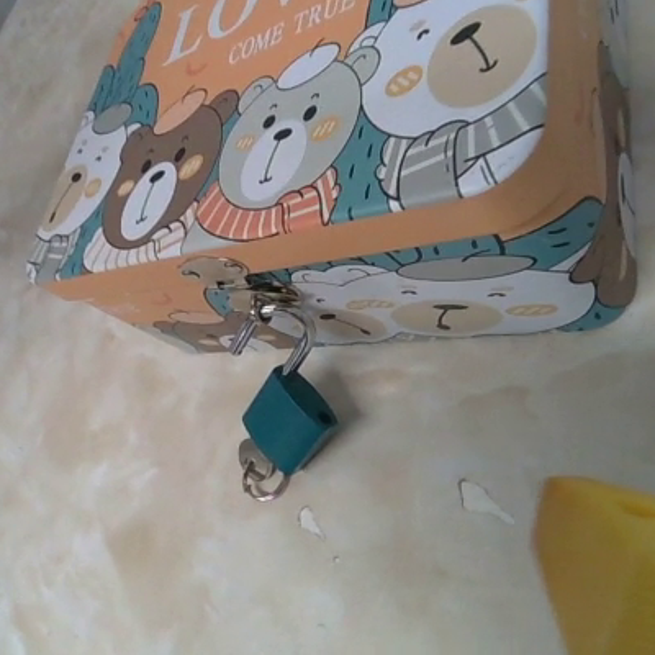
Projected onto the approach axis, the distance from the fingertips to the small teal padlock @ x=290, y=421 comes to 0.080 meters.
The lateral shift required before the jaws line up with the small teal padlock @ x=290, y=421 is 0.011 meters right.
